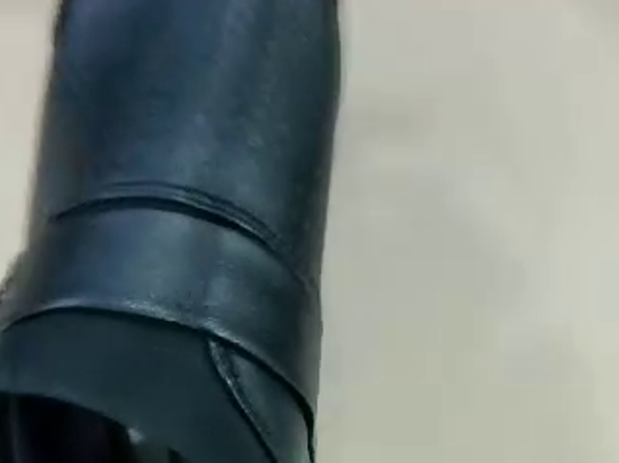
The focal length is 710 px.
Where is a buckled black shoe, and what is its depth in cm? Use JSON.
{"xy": [150, 384], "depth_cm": 11.2}
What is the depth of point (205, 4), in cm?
13.8
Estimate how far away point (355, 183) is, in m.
0.342
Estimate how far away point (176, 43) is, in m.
0.136
